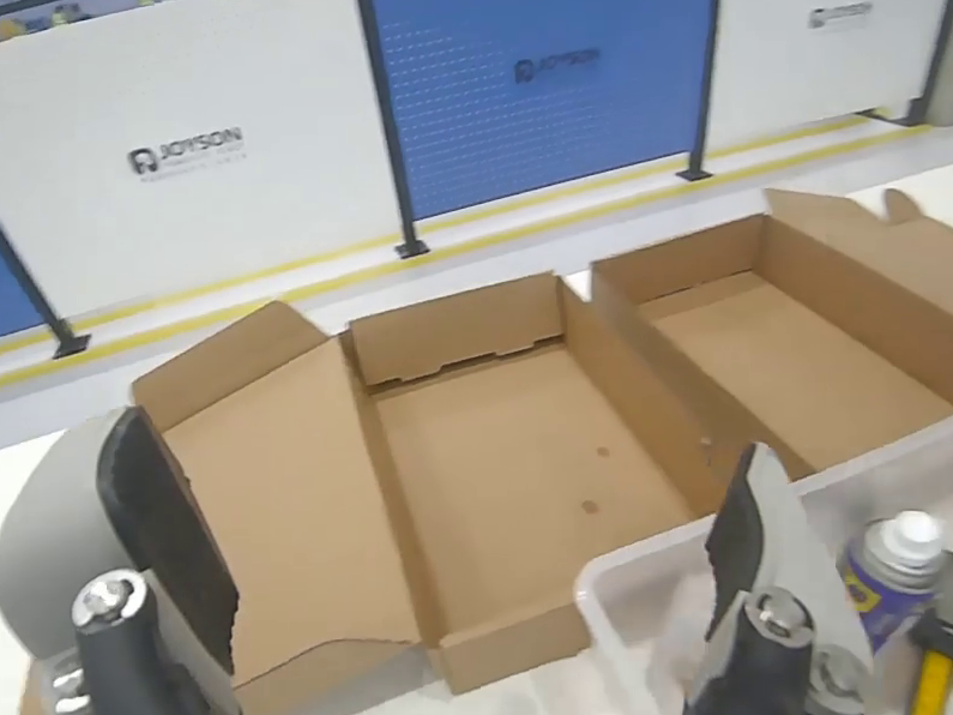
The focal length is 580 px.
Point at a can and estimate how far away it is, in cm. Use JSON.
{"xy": [888, 566], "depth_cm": 26.0}
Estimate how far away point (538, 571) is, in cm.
39.2
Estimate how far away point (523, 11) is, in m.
2.140
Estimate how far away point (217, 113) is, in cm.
204.4
